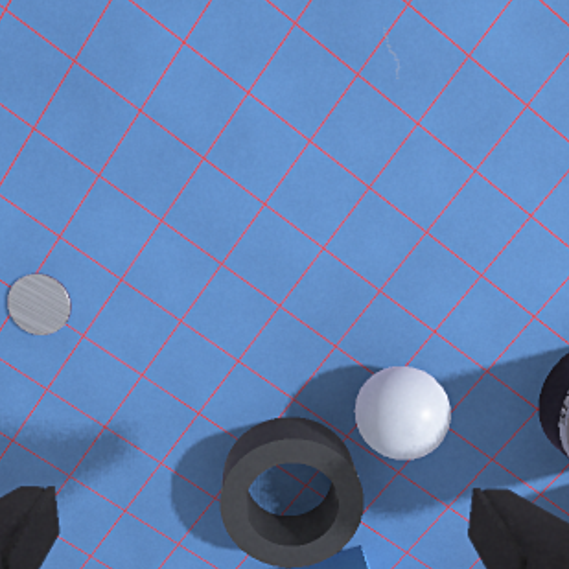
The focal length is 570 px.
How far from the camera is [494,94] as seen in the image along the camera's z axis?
0.628ft

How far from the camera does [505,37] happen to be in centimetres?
18.9

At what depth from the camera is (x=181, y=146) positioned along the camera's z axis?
189 millimetres

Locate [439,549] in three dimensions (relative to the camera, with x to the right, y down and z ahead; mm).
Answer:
(60, 103, 218)

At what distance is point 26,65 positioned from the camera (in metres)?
0.182

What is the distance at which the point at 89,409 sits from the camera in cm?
20.1

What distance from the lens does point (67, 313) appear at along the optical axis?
0.193 meters

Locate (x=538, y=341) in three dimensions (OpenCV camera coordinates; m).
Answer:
(0.089, 0.021, 0.206)

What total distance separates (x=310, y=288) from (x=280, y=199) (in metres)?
0.031

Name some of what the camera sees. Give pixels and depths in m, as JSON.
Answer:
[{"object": "ball", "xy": [402, 413], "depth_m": 0.176}, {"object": "coin", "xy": [39, 304], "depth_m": 0.192}]

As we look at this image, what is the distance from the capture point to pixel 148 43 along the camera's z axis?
18.3 centimetres

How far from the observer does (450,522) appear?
21.6cm
